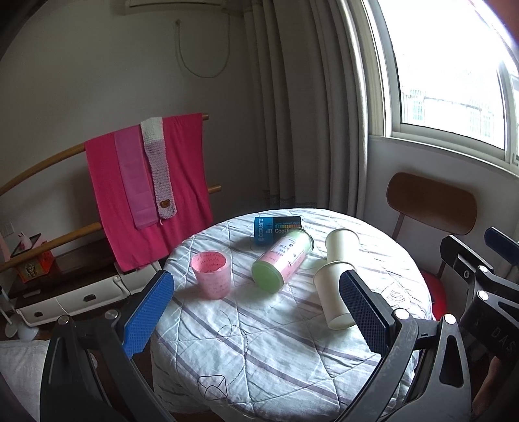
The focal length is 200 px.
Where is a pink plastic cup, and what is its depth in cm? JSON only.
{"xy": [211, 274], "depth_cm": 29.9}
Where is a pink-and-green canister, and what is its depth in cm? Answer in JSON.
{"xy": [282, 261], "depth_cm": 31.9}
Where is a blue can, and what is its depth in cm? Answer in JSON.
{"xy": [275, 228], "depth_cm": 43.8}
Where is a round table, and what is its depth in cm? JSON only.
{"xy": [279, 357], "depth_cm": 21.4}
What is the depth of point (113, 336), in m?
0.049
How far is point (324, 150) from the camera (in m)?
0.971
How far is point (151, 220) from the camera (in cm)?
103.5
